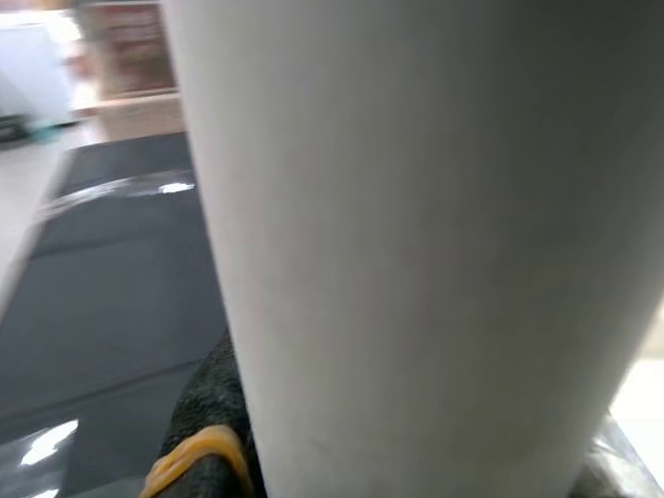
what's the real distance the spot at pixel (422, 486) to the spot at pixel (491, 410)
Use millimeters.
That's roughly 20 millimeters.

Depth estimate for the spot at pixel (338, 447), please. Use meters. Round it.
Close to 0.06 meters.

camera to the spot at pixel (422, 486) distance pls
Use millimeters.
Estimated at 65 millimeters.

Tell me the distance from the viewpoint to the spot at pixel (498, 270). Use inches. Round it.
Maybe 2 inches.

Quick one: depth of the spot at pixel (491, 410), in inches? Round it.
Somewhere near 2 inches.

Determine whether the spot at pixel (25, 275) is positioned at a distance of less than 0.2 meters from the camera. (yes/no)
No

